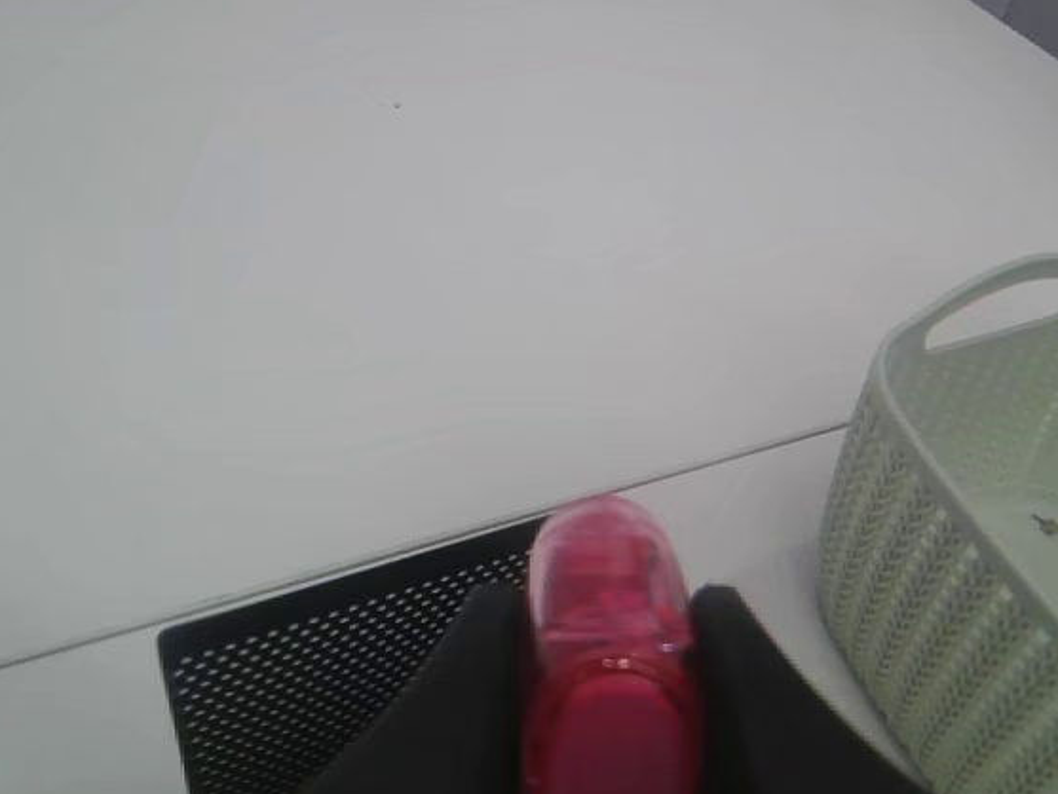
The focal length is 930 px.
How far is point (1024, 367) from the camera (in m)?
0.306
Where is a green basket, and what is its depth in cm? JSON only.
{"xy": [1007, 587], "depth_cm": 20.3}
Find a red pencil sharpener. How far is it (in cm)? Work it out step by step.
Location: (614, 707)
Edges: (536, 680), (692, 680)
Span in pixels = 692 - 536 = 156 px
Actual span ≈ 1.6 cm
Distance from the camera = focal length * actual span / span in pixels = 930 * 1.6 / 156 = 9.5 cm
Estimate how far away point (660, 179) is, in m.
0.469
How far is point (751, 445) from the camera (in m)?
0.347
